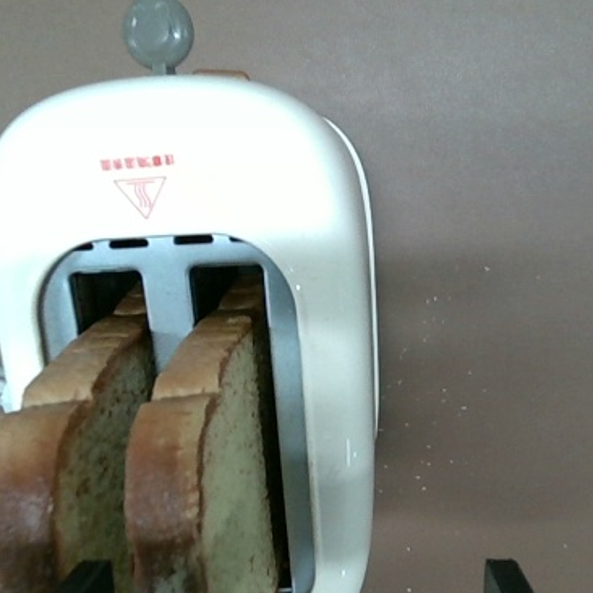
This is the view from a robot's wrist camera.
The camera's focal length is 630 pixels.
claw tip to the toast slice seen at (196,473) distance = 1.5 inches
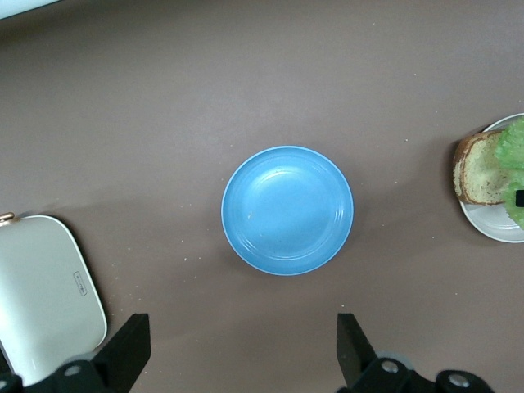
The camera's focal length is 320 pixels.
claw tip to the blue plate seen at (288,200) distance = 13.1 inches
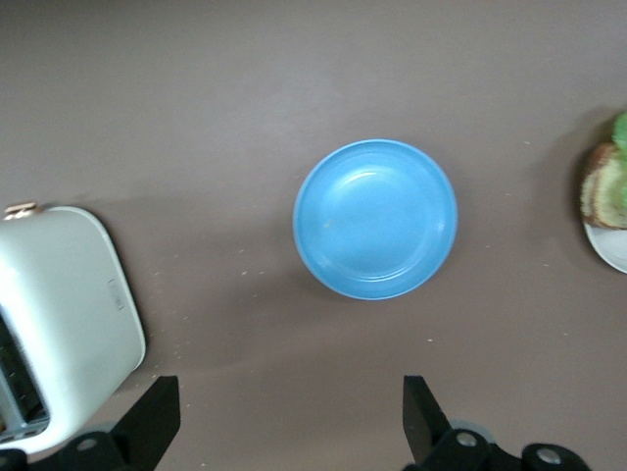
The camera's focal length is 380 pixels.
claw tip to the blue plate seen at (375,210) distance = 13.2 inches
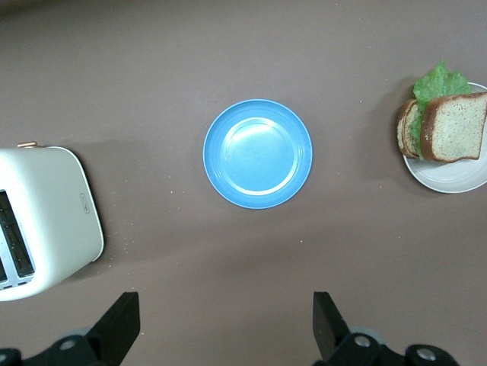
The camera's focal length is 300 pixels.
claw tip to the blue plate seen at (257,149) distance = 16.0 inches
